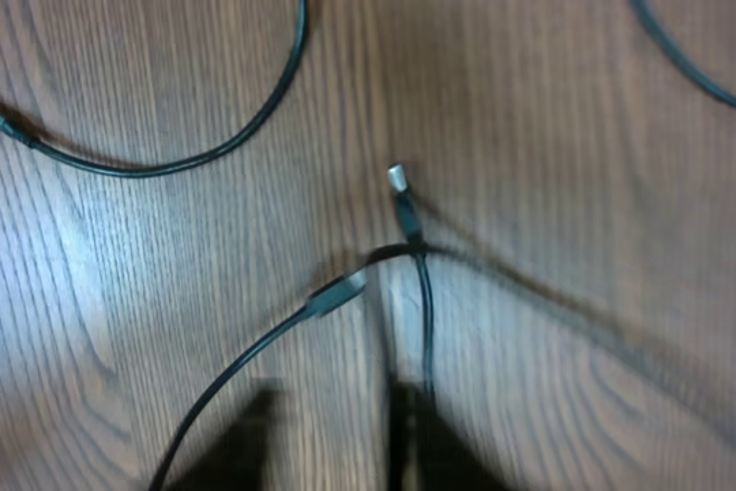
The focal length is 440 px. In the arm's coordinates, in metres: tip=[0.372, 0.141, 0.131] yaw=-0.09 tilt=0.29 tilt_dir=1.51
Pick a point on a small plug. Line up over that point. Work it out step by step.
Small plug: pixel (6, 124)
Where the gripper would land: (345, 266)
Gap right in the image ≈ -0.171 m
Gap up in the image ≈ 0.070 m
Image right, in the arm's axes = (cos(yaw), sin(yaw)) = (cos(-0.09), sin(-0.09)) = (0.996, -0.090)
Image up, in the arm's axes = (-sin(yaw), cos(yaw)) = (0.090, 0.996)
Move = gap right · image right + gap up · image up = -0.171 · (0.996, -0.090) + 0.070 · (0.090, 0.996) = (-0.164, 0.085) m
New position = tip + move = (0.372, 0.141) + (-0.164, 0.085) = (0.208, 0.226) m
Length of the move = √((-0.164)² + 0.085²) = 0.185 m
Lined up already (within 0.02 m)? 0.185 ≥ 0.02, so no
